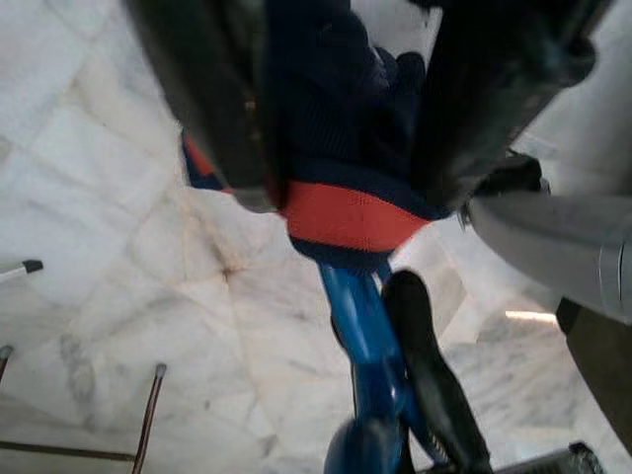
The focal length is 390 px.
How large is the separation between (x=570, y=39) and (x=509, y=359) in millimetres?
1150

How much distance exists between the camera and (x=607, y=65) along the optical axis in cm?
74.9

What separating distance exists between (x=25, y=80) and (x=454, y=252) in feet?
3.16

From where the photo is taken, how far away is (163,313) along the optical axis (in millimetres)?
989

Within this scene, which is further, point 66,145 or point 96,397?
point 96,397

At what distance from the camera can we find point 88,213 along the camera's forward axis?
876 mm

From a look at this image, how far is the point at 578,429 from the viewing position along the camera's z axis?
1184 millimetres

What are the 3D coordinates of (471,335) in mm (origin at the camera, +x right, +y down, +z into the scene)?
(404, 237, 1026)

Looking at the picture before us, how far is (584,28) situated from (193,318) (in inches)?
40.14

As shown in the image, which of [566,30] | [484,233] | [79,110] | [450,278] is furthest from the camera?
[450,278]

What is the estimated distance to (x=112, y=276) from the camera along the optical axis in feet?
3.09

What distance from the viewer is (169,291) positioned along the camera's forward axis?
0.96 meters

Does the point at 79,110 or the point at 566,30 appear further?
the point at 79,110

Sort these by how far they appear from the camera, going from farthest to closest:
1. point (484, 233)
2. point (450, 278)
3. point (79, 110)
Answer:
point (450, 278), point (79, 110), point (484, 233)

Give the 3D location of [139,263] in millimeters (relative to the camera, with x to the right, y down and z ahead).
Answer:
(-421, 44, 927)

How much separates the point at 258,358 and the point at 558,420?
35.97 inches

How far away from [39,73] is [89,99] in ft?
0.32

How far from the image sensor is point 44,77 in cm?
75.1

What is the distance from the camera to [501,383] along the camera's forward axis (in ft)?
3.62

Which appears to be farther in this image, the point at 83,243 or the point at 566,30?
the point at 83,243

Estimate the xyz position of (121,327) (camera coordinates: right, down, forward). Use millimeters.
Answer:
(-503, 213, 1005)

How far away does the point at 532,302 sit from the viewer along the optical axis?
3.193 ft

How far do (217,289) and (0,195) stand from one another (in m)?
0.52
